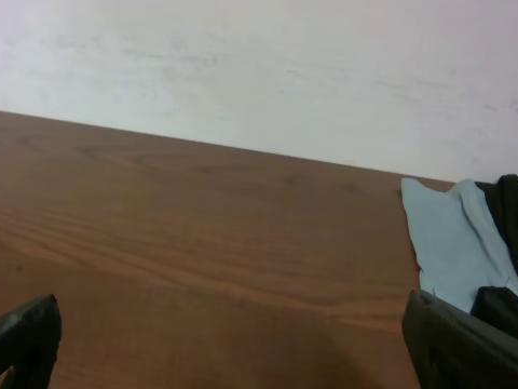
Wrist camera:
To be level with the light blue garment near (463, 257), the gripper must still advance 0.265 m.
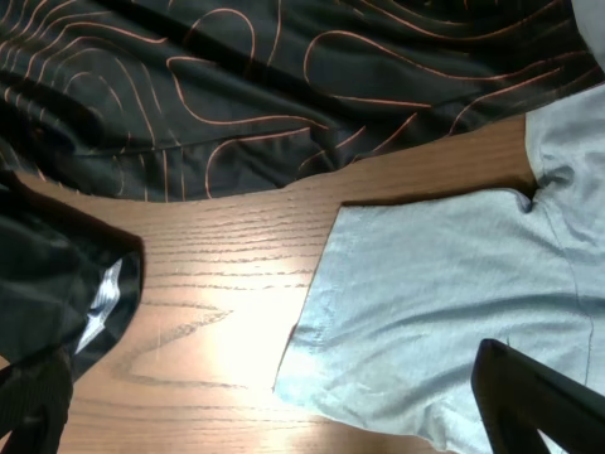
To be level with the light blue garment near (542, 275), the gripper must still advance 0.134 m.
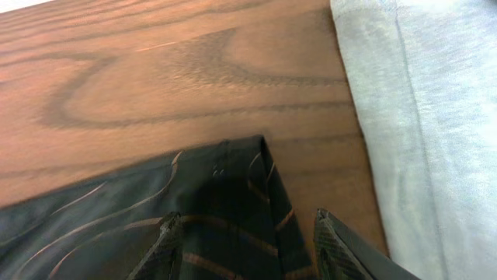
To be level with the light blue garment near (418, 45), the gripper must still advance 0.064 m.
